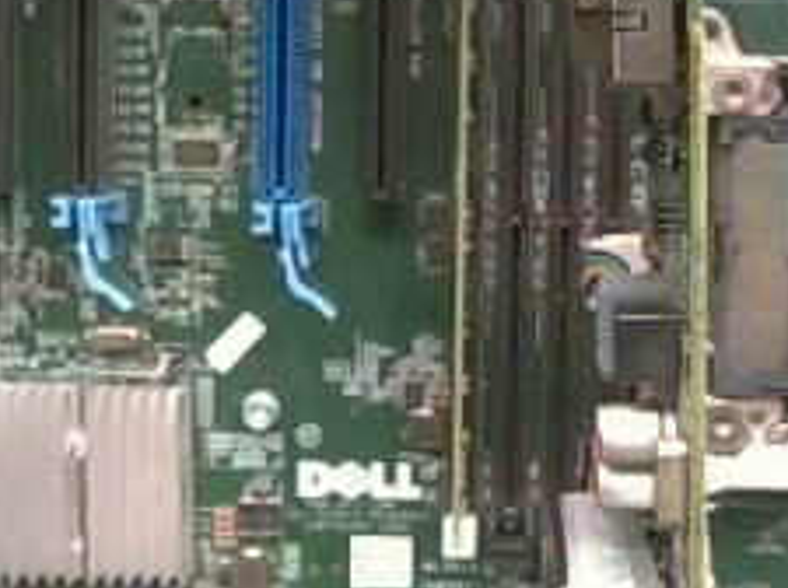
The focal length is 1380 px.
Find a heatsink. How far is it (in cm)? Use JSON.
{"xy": [82, 477], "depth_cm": 28.8}
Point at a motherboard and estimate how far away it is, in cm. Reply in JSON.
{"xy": [239, 190], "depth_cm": 29.2}
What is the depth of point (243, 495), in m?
0.296
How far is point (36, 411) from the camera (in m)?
0.284
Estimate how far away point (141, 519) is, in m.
0.287
